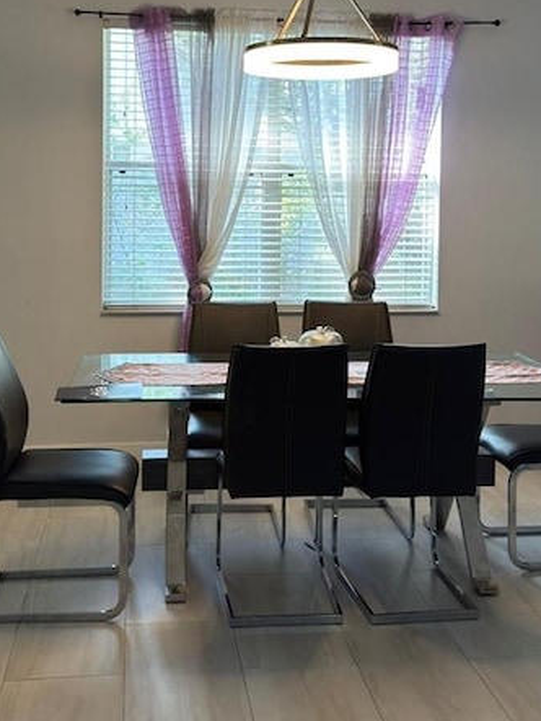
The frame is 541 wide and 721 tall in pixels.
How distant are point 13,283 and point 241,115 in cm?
139

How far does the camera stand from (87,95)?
4528 mm

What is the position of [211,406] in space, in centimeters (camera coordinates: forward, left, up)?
(362, 22, -17)

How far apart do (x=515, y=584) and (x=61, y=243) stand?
257 centimetres

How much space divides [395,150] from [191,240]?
1121mm

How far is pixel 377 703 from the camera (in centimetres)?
279

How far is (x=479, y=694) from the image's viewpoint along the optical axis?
286 centimetres

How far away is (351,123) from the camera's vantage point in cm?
470

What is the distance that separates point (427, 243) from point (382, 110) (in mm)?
747

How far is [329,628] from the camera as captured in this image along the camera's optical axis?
3.24 metres

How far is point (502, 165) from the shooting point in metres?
4.89

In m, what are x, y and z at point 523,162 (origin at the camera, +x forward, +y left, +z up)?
(4.90, -1.32, 1.03)

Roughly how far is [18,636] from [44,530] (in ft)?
3.07

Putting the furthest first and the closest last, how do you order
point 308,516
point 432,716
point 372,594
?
point 308,516
point 372,594
point 432,716

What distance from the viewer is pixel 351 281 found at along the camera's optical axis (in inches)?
190

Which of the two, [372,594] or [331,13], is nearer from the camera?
[372,594]

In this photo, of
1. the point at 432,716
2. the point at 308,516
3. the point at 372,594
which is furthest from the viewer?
the point at 308,516

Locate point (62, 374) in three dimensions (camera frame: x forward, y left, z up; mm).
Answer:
(4741, 1028, -62)

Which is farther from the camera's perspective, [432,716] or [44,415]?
[44,415]

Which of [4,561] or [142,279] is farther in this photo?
[142,279]

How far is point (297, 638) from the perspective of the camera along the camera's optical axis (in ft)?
10.4

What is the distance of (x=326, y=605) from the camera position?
3378 mm

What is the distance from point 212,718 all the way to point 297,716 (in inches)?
9.0
